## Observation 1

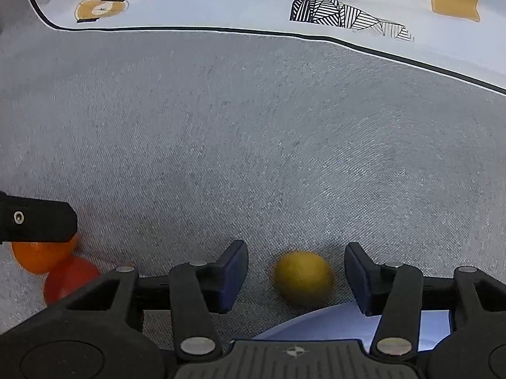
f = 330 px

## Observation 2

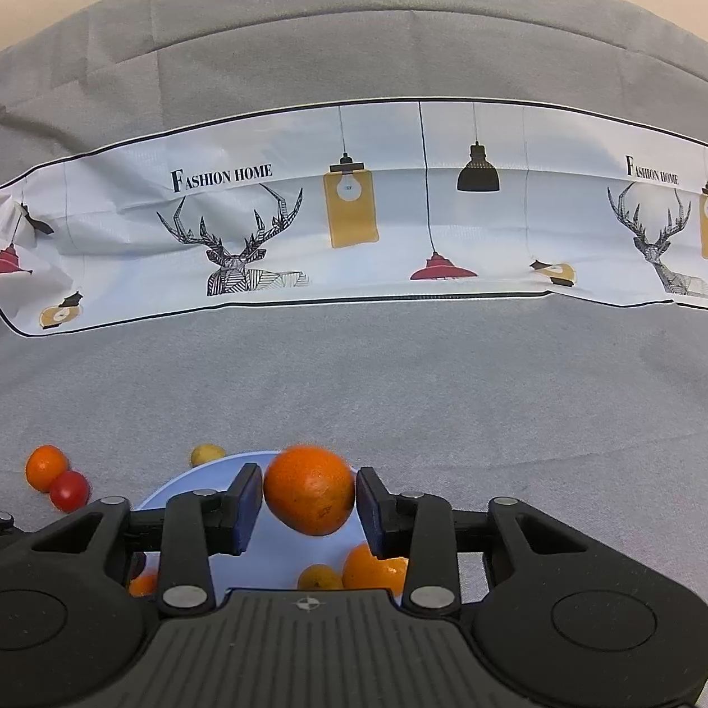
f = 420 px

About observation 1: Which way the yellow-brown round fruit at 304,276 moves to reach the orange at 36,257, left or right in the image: left.
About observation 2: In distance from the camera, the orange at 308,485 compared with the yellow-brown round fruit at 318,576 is closer.
